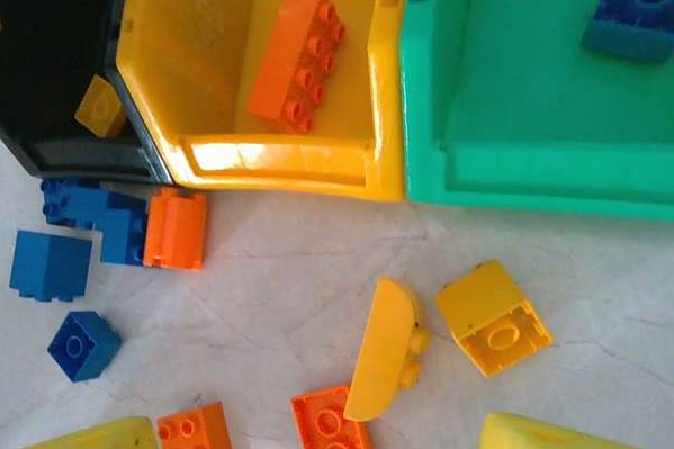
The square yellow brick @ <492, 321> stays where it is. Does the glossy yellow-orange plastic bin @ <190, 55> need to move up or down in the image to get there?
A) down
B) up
A)
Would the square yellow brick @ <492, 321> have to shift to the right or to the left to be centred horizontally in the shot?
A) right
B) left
B)
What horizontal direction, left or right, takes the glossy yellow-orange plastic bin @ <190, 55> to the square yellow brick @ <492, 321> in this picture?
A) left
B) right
B)
